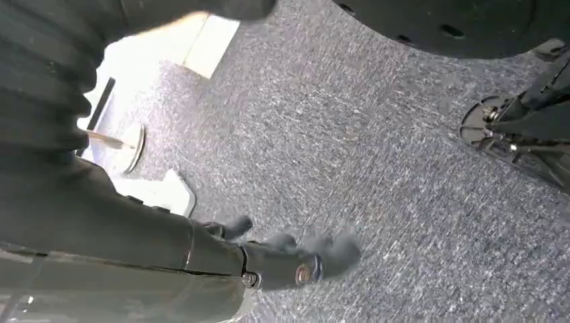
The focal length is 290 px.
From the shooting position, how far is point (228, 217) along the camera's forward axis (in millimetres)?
920

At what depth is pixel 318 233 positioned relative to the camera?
0.69 m

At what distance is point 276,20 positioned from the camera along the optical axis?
0.97m

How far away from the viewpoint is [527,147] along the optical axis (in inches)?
17.15

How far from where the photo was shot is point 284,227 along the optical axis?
76.3cm

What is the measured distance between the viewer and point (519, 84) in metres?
0.49
